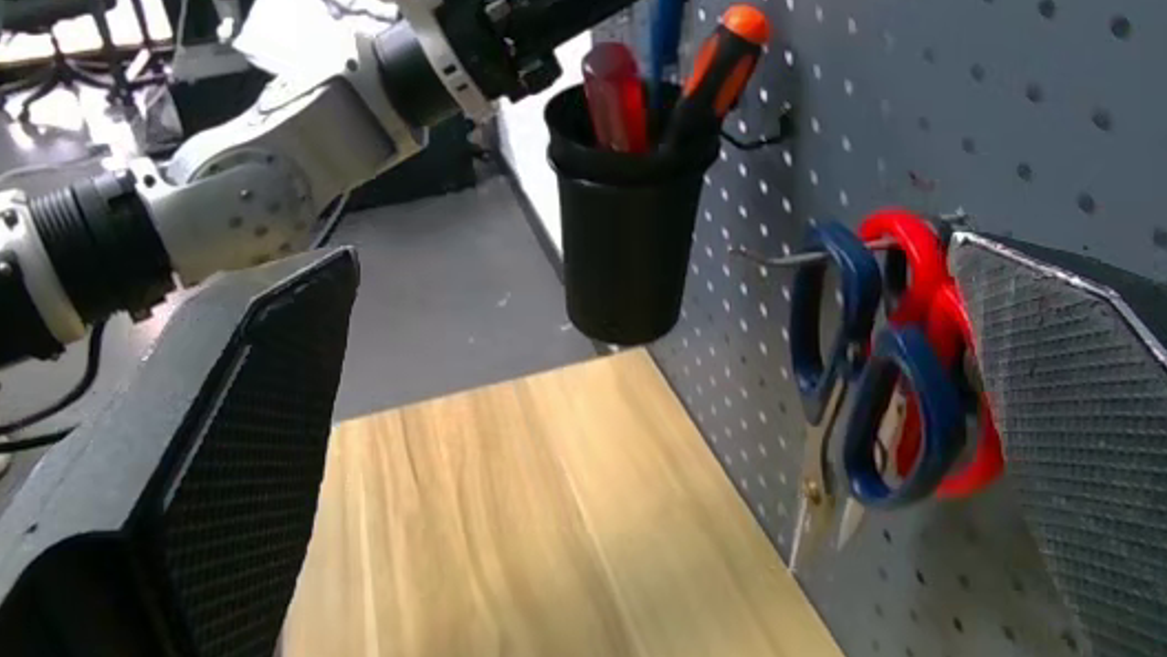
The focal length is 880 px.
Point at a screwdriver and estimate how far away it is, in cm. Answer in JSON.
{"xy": [728, 58], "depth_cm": 37.0}
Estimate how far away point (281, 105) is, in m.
0.376
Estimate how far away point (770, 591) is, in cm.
49.7
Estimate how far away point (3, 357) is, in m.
0.339
